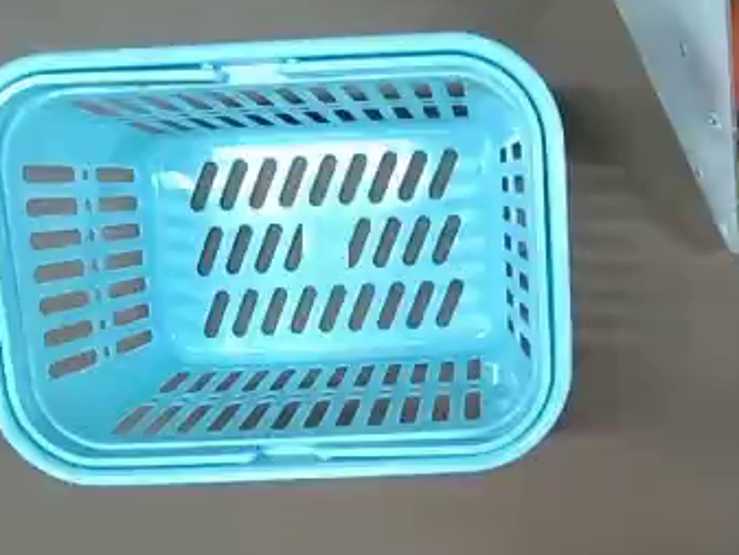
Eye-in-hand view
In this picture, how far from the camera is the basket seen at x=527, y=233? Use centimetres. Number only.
48.1

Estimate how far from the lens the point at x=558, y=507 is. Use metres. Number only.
0.634

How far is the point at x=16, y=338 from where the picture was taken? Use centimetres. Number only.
49.6

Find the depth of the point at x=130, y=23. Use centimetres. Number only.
64.4

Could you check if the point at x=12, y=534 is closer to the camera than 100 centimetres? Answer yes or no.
yes

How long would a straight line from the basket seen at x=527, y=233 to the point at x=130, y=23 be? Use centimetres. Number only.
34.1

